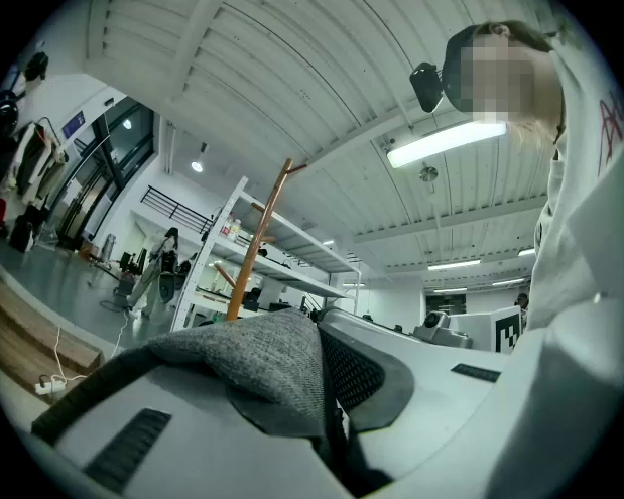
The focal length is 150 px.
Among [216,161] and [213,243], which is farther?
[216,161]

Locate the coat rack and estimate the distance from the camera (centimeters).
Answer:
[255, 244], 45.5 centimeters

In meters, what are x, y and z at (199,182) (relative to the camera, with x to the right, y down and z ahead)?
(-4.723, -2.792, 5.235)

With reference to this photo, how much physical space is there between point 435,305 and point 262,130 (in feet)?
24.564

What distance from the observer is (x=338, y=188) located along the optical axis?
6.911ft

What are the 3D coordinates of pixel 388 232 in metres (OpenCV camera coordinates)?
(1.422, -0.321, 2.639)

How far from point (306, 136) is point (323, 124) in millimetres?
237

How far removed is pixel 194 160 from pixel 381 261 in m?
7.065

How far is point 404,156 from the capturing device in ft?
3.723

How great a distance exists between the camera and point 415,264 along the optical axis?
12.272 ft

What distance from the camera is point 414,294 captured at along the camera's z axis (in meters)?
4.399

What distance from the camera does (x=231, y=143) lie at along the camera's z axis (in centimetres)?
154.7

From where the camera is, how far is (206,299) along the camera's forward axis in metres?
0.860

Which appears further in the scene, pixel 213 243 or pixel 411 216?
pixel 411 216

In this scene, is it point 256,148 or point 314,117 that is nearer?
point 314,117

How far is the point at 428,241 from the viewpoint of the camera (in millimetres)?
2692

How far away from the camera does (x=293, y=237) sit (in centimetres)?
160.7

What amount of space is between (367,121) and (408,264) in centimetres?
382.8
